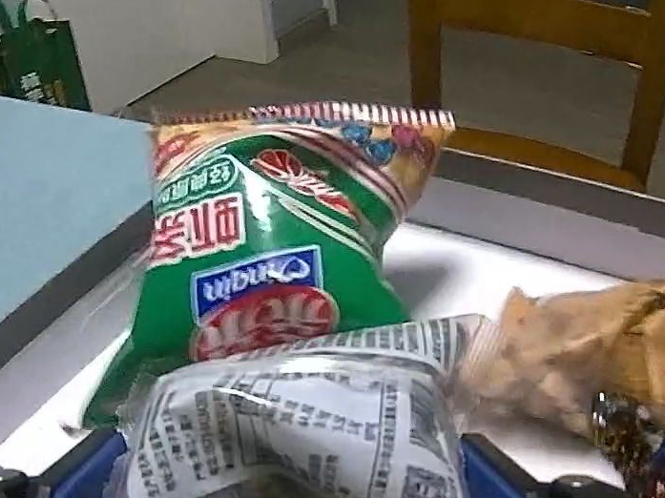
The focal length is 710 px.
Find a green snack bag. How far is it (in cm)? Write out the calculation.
Location: (273, 248)
Opposite edges: (150, 239), (400, 301)
Size in the image = sqrt((400 - 150)**2 + (301 - 239)**2) = 258 px
Actual size ~ 7.1 cm
Distance = focal length * actual size / size in the image = 710 * 7.1 / 258 = 19.5 cm
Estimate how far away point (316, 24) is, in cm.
259.0
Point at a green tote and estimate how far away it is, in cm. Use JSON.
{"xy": [39, 57], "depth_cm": 149.7}
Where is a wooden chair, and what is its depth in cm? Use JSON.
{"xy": [543, 15], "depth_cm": 89.4}
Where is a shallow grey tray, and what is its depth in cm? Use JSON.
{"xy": [607, 210], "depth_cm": 23.5}
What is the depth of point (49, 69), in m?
1.535
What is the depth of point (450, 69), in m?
2.247
